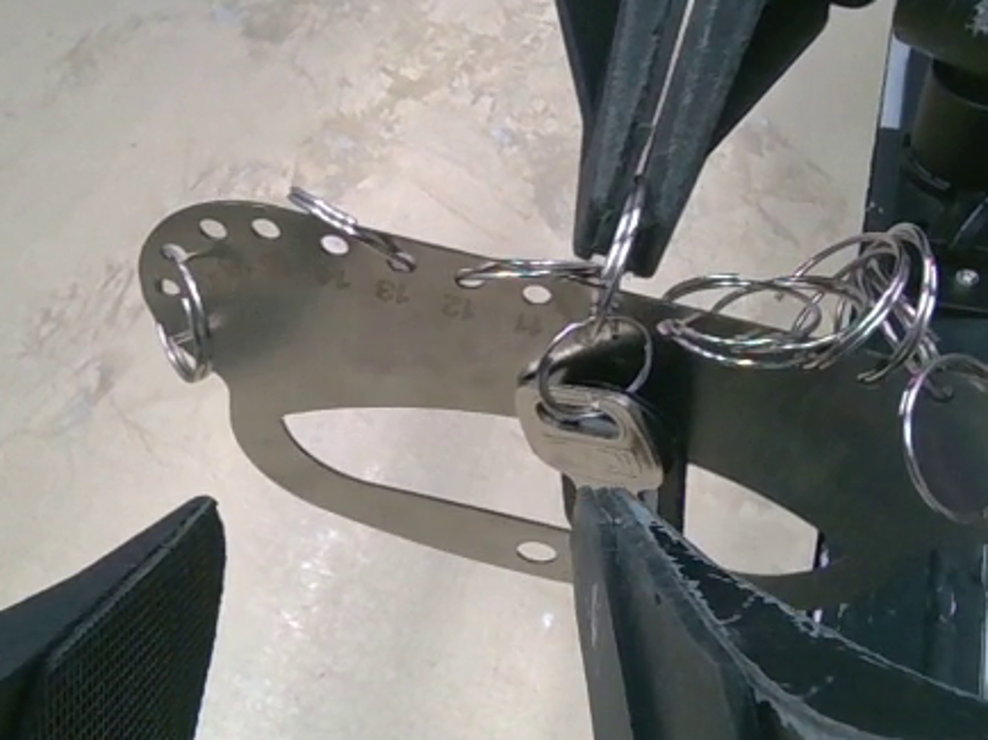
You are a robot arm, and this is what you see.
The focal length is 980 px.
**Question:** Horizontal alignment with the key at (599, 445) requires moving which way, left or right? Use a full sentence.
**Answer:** The key at (599, 445) is positioned to the gripper's right.

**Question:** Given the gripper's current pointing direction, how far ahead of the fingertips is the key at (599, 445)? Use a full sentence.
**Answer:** The approach depth from the fingertips to the key at (599, 445) is about 9 mm.

